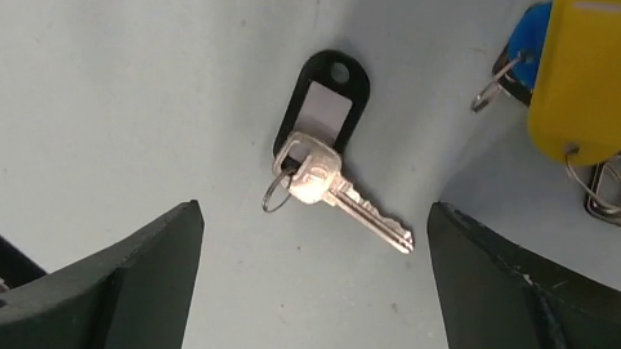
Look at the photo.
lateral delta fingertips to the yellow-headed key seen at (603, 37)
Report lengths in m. right 0.062 metres
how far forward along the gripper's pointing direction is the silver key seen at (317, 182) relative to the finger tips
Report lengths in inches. about 0.5 inches
